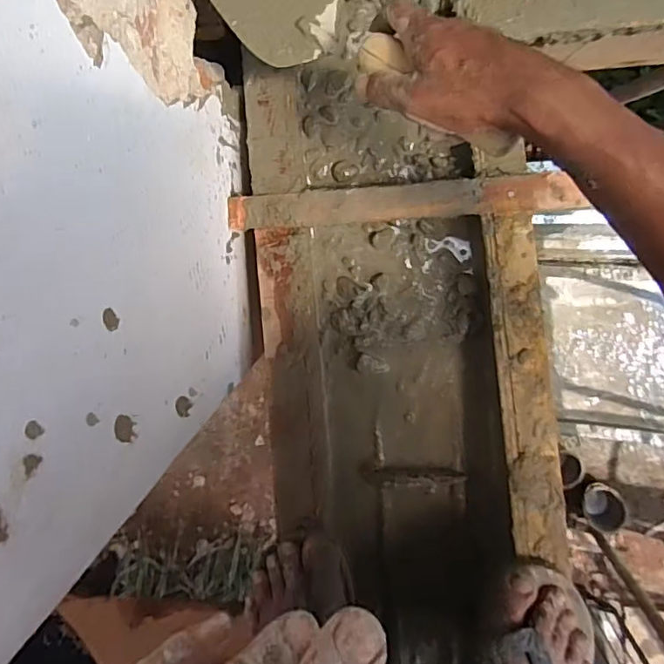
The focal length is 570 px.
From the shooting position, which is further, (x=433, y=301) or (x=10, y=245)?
(x=433, y=301)

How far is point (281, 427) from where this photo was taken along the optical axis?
584 millimetres

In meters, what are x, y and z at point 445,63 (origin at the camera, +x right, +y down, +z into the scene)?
(0.067, -0.161, 0.314)

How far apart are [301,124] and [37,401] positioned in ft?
1.315

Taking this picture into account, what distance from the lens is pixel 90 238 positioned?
288 millimetres

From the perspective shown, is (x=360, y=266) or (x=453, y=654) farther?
(x=453, y=654)

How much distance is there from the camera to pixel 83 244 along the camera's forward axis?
282mm

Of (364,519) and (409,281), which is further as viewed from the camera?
(364,519)

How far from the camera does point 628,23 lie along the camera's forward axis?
494 millimetres

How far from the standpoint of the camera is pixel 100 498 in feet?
1.033

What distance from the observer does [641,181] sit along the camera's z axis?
0.919ft

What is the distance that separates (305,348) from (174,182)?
0.226 meters

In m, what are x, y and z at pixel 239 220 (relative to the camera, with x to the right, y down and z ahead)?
(-0.092, -0.112, 0.534)

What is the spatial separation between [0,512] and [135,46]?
286 mm

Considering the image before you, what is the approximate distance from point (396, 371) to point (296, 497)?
0.155m

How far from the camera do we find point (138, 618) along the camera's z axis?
1.008m

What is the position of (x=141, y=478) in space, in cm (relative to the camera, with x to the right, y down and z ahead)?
(-11.5, 8.1, 36.2)

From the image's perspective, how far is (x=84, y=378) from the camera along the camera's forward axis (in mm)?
292

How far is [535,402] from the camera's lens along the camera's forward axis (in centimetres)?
56.8

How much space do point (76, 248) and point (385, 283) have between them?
0.365m

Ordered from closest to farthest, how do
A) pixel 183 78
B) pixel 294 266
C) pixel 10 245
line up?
pixel 10 245, pixel 183 78, pixel 294 266

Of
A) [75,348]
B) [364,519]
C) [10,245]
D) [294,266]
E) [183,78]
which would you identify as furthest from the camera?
[364,519]

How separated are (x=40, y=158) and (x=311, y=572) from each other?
1.516 feet
